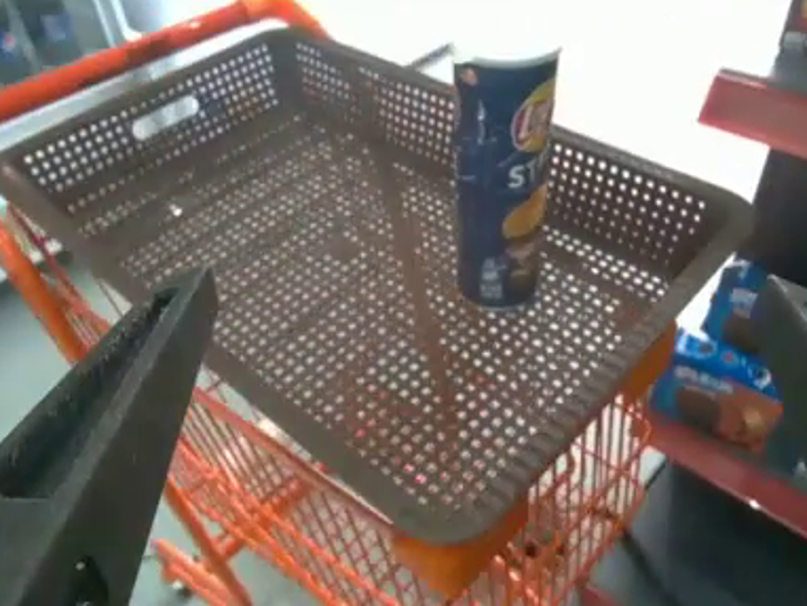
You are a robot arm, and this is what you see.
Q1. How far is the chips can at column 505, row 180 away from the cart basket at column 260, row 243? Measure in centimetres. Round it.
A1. 25 cm

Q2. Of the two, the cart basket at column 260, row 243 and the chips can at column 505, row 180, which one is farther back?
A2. The cart basket

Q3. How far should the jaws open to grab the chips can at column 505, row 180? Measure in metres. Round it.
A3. 0.06 m

